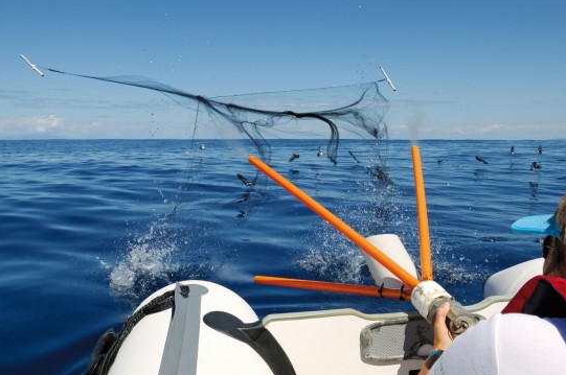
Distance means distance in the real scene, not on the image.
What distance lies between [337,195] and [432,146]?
47.9m

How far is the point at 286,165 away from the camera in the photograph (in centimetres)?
2538

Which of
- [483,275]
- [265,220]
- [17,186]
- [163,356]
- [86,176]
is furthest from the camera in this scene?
[86,176]

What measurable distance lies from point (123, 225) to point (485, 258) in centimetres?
775

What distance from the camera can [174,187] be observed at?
1702 cm

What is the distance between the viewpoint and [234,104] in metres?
5.81

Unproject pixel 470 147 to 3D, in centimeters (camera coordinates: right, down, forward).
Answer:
(2246, -477, 5729)

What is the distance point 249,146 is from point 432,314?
12.6 feet

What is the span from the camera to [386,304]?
6634mm

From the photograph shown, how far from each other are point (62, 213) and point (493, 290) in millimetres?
10000

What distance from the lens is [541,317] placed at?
1.93 m

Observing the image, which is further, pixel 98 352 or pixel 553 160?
pixel 553 160

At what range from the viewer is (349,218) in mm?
12543

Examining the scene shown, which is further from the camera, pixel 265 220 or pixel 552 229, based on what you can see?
pixel 265 220

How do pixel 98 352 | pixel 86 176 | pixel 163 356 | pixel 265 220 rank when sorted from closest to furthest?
pixel 163 356, pixel 98 352, pixel 265 220, pixel 86 176

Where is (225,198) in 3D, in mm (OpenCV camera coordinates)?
(-1788, 357, 14749)

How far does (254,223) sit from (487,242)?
521 centimetres

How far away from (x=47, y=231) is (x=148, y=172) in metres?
11.6

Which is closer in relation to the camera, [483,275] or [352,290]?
[352,290]

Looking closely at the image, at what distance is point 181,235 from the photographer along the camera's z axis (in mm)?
10479

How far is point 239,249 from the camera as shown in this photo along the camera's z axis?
9345 millimetres

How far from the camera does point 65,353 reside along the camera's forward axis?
5.09m

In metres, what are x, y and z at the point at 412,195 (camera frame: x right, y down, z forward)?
(4.48, 0.29, 16.48)
